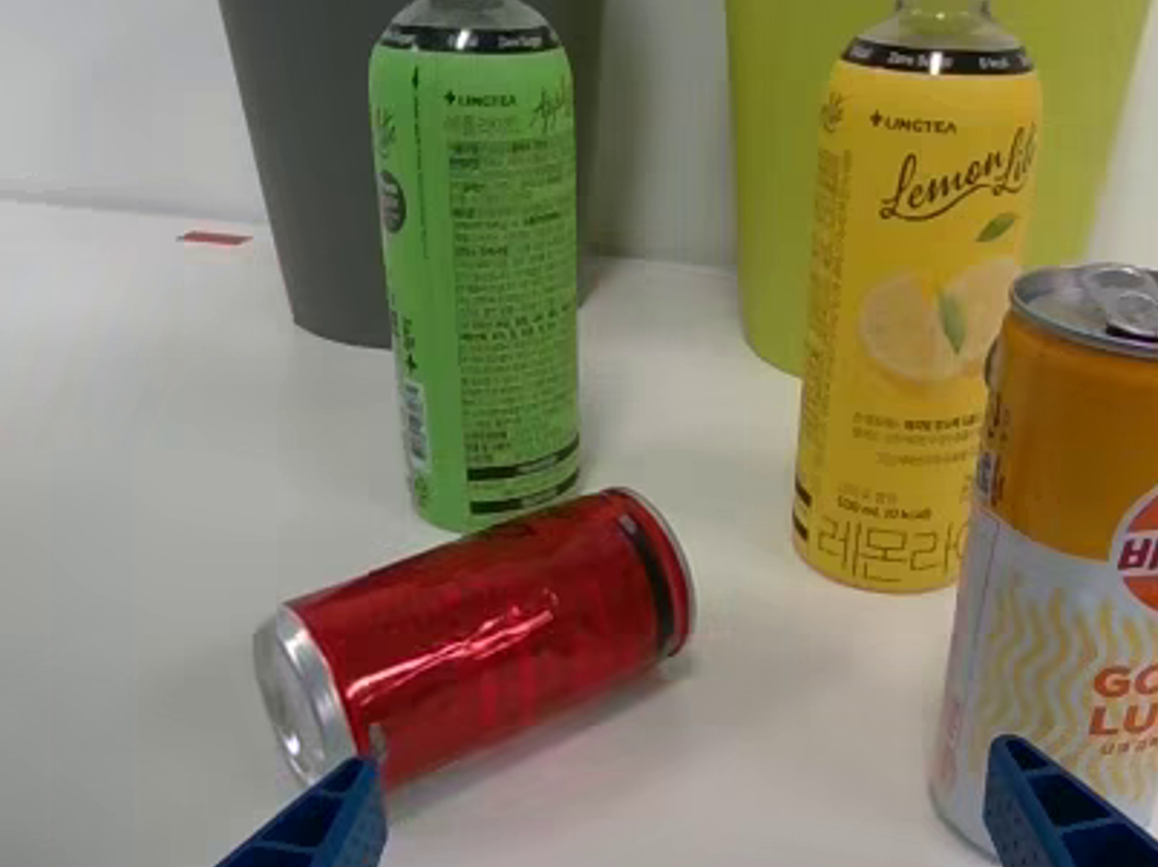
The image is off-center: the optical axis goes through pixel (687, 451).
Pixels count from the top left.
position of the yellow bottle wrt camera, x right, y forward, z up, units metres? (0.065, 0.302, 0.082)
